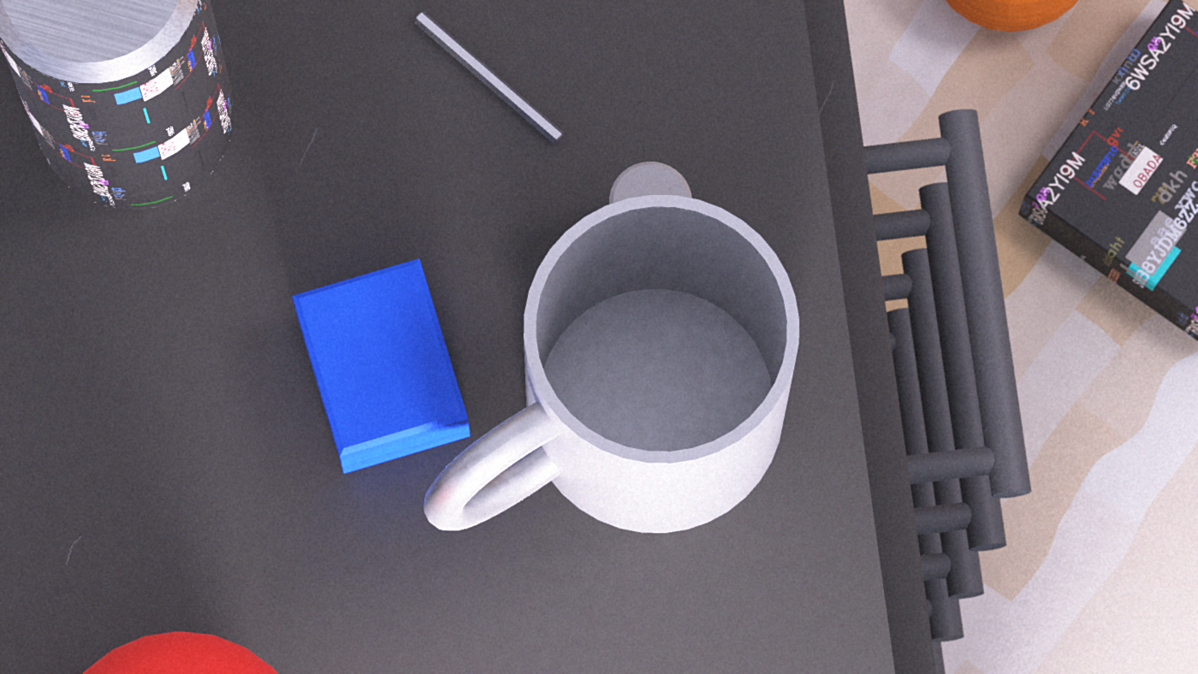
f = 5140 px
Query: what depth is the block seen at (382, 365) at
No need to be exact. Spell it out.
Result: one hundred thirty-three centimetres
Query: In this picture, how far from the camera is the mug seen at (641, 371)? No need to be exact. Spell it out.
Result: one hundred thirty-six centimetres
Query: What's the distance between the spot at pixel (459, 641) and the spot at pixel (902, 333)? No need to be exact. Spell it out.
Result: thirty-five centimetres
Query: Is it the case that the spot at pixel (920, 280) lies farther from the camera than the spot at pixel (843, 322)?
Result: yes
